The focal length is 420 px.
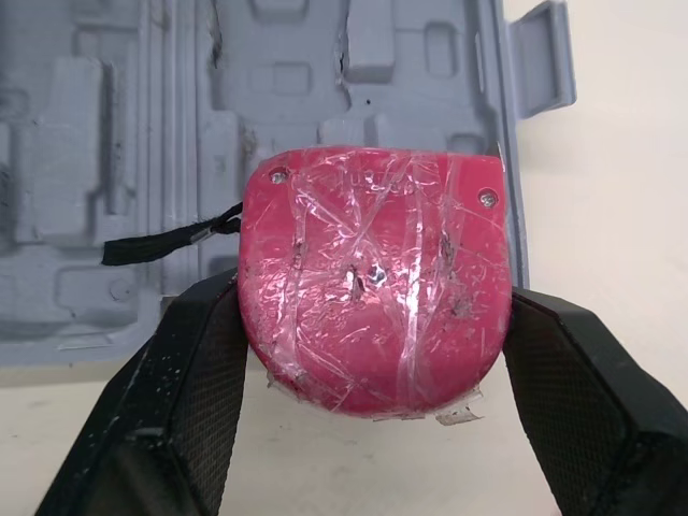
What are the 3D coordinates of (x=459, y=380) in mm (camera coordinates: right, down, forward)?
(22, 23, 82)

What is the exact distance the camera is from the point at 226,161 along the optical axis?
14.8 centimetres

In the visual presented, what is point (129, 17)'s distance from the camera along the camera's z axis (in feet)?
0.489

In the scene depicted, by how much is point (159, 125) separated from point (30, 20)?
6.3 centimetres

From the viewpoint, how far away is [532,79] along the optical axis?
15.6 cm

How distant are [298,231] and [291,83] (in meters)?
0.097

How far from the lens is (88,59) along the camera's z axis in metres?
0.140

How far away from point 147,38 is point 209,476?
0.460 ft

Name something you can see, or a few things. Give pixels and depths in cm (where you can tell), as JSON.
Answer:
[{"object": "black strap", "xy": [162, 246]}, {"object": "tape measure", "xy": [371, 291], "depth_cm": 8.3}]

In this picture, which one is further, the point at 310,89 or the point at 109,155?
the point at 310,89

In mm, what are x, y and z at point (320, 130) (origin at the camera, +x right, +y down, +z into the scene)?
(-9, -50, 157)

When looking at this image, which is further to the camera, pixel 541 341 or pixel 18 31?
pixel 18 31

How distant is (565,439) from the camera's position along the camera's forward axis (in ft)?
0.233

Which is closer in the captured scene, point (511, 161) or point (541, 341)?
point (541, 341)

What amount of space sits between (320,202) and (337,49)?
104 mm

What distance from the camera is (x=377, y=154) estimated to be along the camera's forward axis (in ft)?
0.298

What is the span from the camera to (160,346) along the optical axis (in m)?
0.067

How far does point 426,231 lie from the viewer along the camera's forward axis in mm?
87
